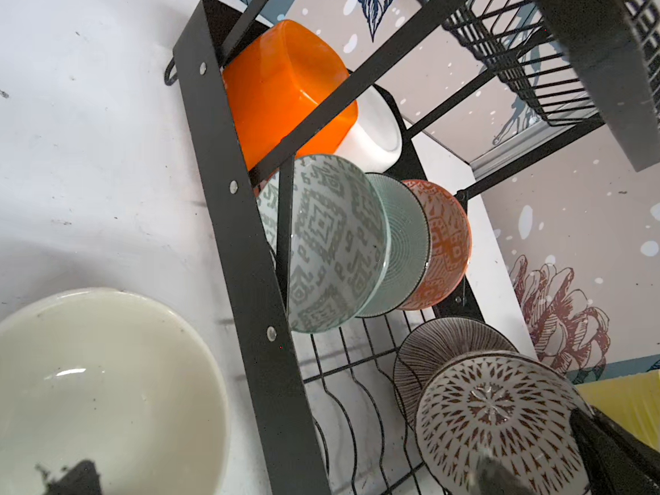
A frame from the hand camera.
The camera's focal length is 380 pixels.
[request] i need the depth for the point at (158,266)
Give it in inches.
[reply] 9.9 in
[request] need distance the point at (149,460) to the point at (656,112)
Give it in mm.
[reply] 325 mm
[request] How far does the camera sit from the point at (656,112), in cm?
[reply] 23.6 cm
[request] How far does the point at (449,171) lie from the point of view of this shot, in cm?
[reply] 75.9 cm
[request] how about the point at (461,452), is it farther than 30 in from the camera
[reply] No
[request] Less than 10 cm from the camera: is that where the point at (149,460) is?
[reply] No
